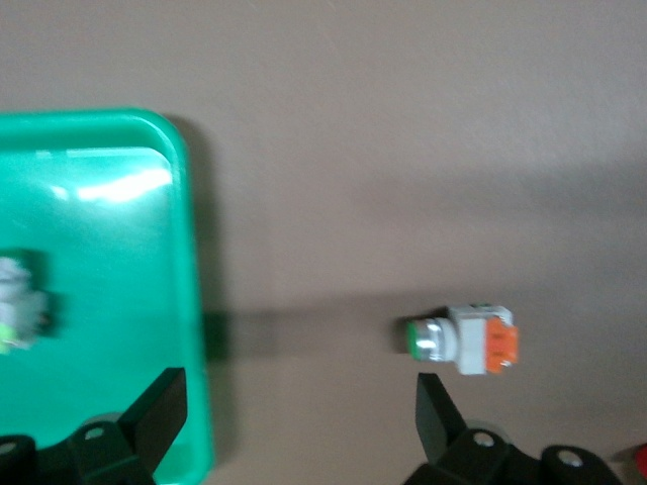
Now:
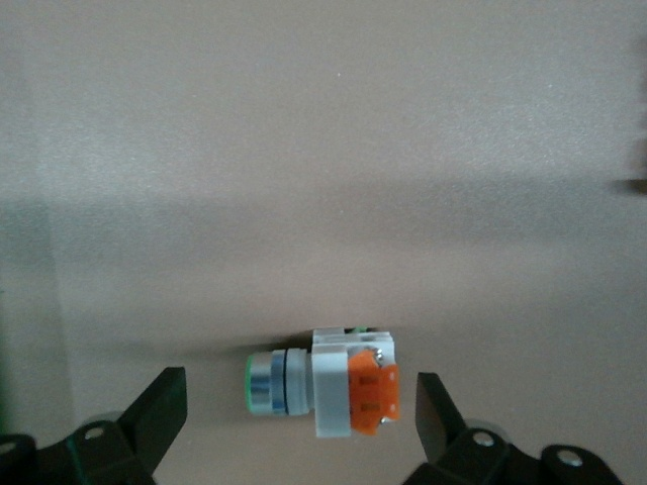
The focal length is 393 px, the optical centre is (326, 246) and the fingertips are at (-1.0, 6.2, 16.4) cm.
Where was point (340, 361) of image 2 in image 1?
[479, 324]
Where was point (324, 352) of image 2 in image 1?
[467, 318]
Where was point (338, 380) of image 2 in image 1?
[478, 336]
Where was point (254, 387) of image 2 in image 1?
[418, 343]
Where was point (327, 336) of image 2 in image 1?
[461, 309]
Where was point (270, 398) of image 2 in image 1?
[429, 350]
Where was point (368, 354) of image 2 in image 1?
[497, 319]
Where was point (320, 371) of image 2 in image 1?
[466, 331]
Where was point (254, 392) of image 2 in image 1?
[418, 346]
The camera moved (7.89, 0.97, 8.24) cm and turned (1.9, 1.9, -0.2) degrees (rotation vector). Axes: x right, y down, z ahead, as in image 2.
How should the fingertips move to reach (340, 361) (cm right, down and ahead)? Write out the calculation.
Match in image 1: (479, 324)
Lens distortion: small
With the camera's turn undone = (479, 324) rotated by (-1.9, -1.9, 0.2) degrees = (465, 337)
Disparity in x = 465 - 340 = 125 px
Pixels from centre = 465 - 326 = 139 px
Depth = (focal length * move right - pixels from centre * move ahead) / disparity = (393 * 7.89 - 139 * 8.24) / 125 = (3100.77 - 1145.36) / 125 = 1955.41 / 125 = 15.6 cm
Right of the camera = (x - centre x) * depth / focal length = (340 - 326) * 15.6 / 393 = 0.6 cm
Down from the camera = (y - centre y) * depth / focal length = (361 - 246) * 15.6 / 393 = 4.6 cm
From the fingertips = (right, down, depth) - fingertips = (0.6, 4.6, 15.6) - (-1.0, 6.2, 16.4) = (1.6, -1.6, -0.8) cm
Between the fingers? maybe
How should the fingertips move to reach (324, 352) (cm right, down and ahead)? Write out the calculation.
Match in image 1: (467, 318)
Lens distortion: small
With the camera's turn undone = (467, 318) rotated by (-1.9, -1.9, 0.2) degrees = (453, 331)
Disparity in x = 453 - 324 = 129 px
Pixels from centre = 453 - 326 = 127 px
Depth = (focal length * move right - pixels from centre * move ahead) / disparity = (393 * 7.89 - 127 * 8.24) / 129 = (3100.77 - 1046.48) / 129 = 2054.29 / 129 = 15.9 cm
Right of the camera = (x - centre x) * depth / focal length = (324 - 326) * 15.9 / 393 = -0.1 cm
Down from the camera = (y - centre y) * depth / focal length = (352 - 246) * 15.9 / 393 = 4.3 cm
From the fingertips = (right, down, depth) - fingertips = (-0.1, 4.3, 15.9) - (-1.0, 6.2, 16.4) = (0.9, -1.9, -0.5) cm
Between the fingers? no
